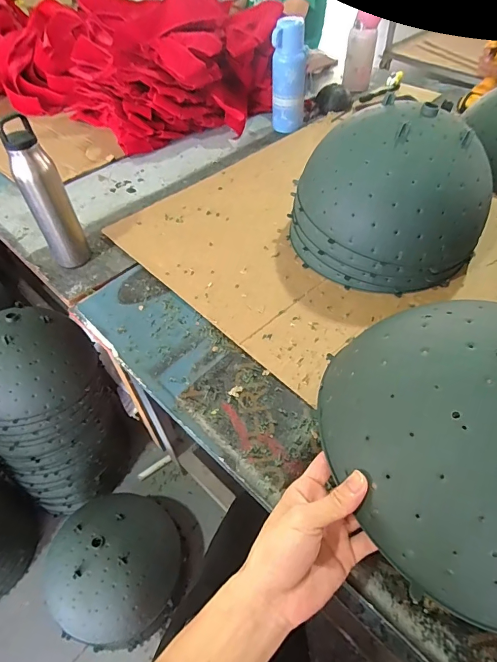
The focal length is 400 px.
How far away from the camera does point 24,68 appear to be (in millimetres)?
1190

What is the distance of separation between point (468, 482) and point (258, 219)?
2.022 ft

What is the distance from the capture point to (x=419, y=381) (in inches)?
12.42

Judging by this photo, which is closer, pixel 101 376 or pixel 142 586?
pixel 142 586

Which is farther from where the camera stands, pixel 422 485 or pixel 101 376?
pixel 101 376

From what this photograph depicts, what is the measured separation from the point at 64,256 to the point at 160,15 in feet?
2.06

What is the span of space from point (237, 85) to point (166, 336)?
0.77 m

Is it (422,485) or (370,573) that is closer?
(422,485)

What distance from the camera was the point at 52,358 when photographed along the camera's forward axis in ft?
2.87

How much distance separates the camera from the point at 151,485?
1.22 metres

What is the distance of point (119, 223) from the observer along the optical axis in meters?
0.80

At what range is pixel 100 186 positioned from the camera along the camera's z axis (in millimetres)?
915

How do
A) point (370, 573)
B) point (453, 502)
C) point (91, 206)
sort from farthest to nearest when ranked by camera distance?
point (91, 206), point (370, 573), point (453, 502)

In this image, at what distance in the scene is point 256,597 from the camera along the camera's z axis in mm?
303

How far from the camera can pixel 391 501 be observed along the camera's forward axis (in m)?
0.31

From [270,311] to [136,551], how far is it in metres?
0.62

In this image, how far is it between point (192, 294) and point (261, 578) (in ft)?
1.46

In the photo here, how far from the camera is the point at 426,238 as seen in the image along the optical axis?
22.43 inches

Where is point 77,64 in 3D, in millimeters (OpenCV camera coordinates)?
(-439, -686, 1035)

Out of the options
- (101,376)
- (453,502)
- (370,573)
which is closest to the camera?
(453,502)

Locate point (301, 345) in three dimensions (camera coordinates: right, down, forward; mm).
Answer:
(77, 21, 583)

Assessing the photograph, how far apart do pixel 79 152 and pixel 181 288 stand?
58.9 cm

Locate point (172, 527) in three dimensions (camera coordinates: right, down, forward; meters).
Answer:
(-0.184, 0.476, 0.973)
